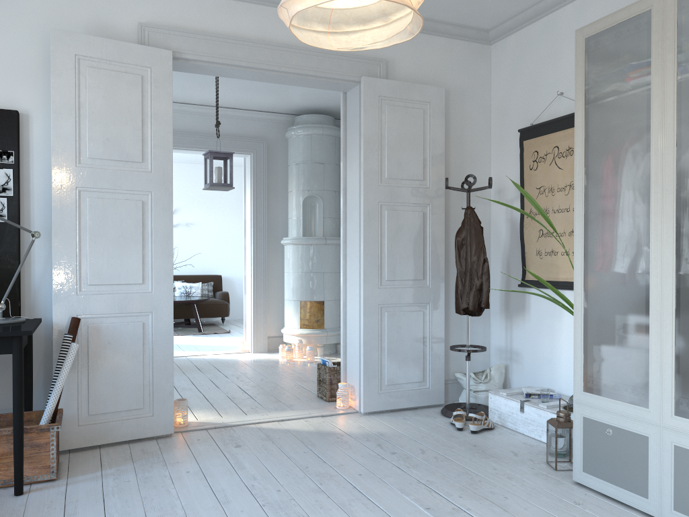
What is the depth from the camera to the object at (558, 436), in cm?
311.9
